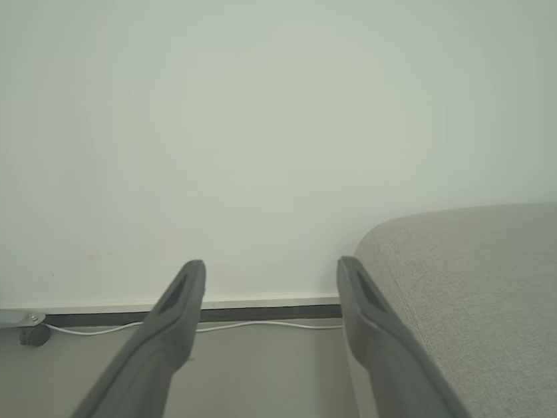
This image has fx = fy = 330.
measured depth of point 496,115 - 60.3 cm
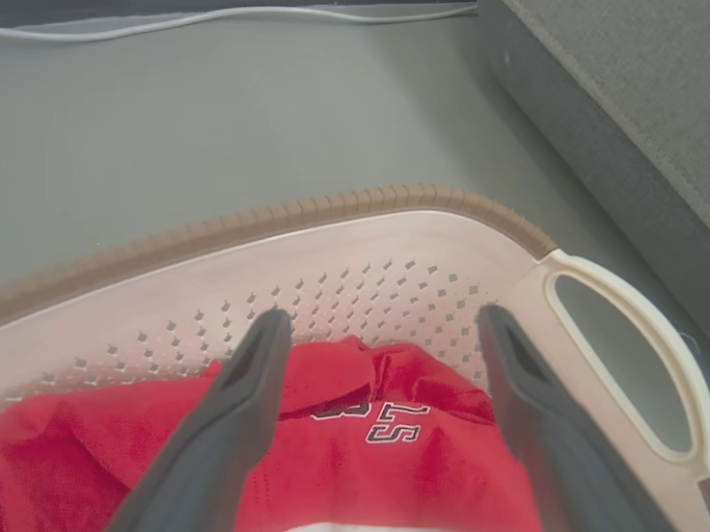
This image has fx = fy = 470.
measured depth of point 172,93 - 46.3 cm
